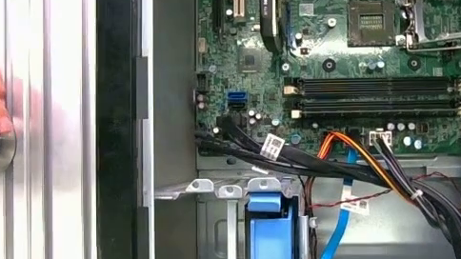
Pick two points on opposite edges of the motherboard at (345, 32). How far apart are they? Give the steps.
True size ≈ 22.6 cm
Opposite edges: (198, 32), (452, 32)
Apparent size = 452 − 198 = 254 px
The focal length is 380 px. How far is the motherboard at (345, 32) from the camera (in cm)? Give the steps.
Depth = focal length × true size ÷ apparent size = 380 × 22.6 ÷ 254 = 33.8 cm
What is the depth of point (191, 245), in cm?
33.2
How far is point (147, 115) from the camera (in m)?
0.191
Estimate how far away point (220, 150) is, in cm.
29.5
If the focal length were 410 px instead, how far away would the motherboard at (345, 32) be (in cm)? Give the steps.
Depth = focal length × true size ÷ apparent size = 410 × 22.6 ÷ 254 = 36.5 cm
